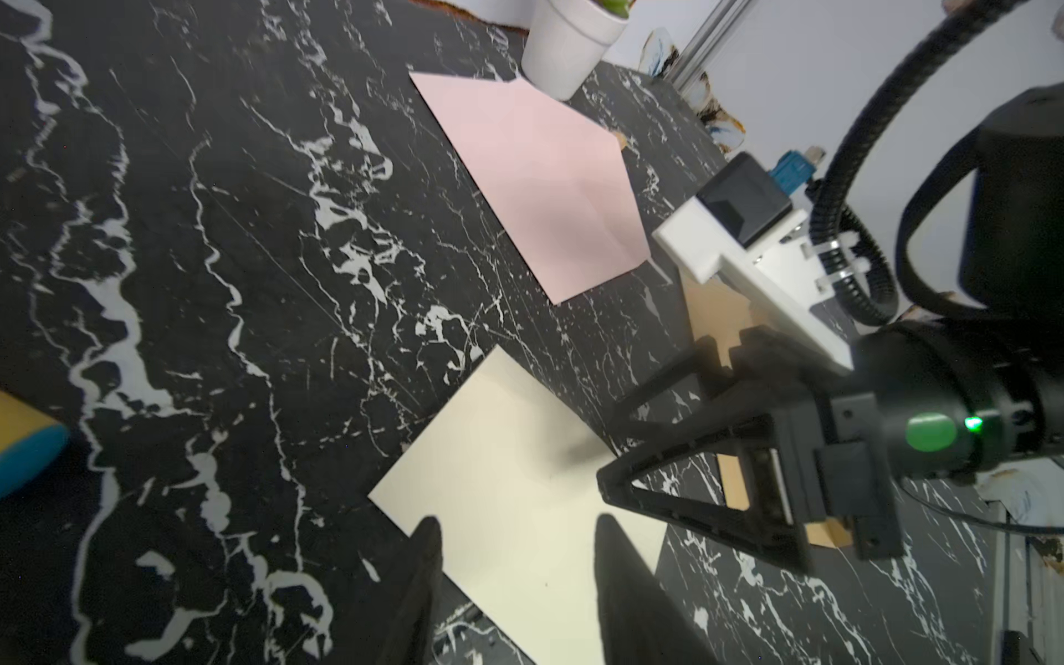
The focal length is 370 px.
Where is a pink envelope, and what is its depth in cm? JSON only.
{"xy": [545, 164], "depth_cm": 33.3}
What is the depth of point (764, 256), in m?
0.138
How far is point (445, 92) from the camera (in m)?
0.316
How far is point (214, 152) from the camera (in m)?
0.199
